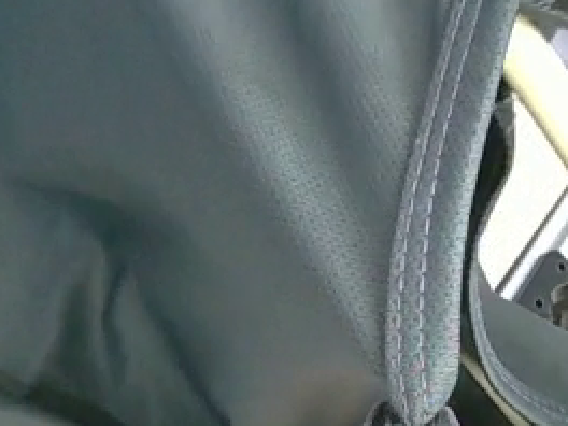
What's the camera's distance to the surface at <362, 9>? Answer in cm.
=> Around 15.7cm.
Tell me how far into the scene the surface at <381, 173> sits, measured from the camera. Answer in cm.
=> 14.8cm or so.
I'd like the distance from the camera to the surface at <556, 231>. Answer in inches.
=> That's 24.3in.
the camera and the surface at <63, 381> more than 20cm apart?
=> Yes
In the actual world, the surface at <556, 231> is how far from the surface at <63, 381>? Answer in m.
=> roughly 0.374m
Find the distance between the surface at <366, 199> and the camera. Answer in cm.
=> Estimated at 15.0cm.
